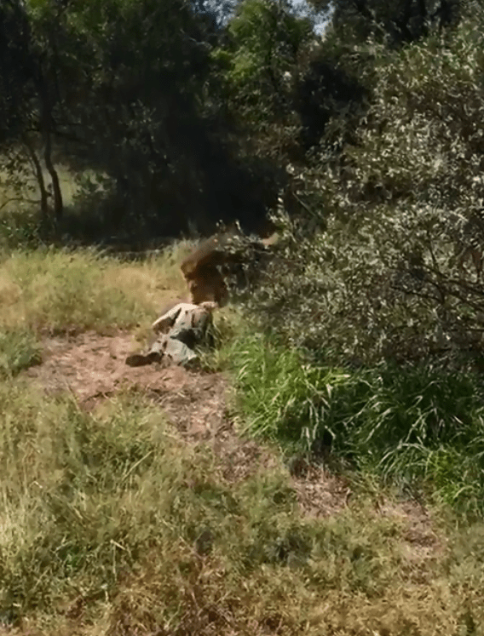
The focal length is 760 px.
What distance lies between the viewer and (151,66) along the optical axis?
35.1 feet

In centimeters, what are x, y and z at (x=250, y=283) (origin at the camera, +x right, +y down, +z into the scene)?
(6, -24, 523)

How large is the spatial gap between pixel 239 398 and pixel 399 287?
4.08ft

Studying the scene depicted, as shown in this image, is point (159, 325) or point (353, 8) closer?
point (159, 325)

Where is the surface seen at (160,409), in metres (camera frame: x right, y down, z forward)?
(-0.47, 0.52, 4.33)

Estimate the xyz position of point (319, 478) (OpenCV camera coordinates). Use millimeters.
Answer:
(386, 793, 3742)

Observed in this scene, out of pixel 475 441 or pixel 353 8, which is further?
pixel 353 8

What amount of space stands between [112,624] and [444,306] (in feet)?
6.81

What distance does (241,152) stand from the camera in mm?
11242

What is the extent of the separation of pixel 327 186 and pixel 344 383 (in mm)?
1109

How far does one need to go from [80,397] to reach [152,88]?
7321 mm

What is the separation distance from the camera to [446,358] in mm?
3893

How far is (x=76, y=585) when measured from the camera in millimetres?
2918

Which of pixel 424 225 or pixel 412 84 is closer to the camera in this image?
pixel 424 225

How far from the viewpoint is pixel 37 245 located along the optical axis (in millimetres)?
9258

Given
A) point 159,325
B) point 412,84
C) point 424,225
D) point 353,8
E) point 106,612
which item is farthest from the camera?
point 353,8

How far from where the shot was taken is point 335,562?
306 cm

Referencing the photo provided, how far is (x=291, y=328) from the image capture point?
420cm

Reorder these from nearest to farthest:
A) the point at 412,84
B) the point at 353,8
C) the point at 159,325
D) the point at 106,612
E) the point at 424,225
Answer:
the point at 106,612 < the point at 424,225 < the point at 412,84 < the point at 159,325 < the point at 353,8

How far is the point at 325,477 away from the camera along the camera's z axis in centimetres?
375

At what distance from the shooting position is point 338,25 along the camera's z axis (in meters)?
10.6

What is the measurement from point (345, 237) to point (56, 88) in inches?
326

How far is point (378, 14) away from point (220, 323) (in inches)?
266
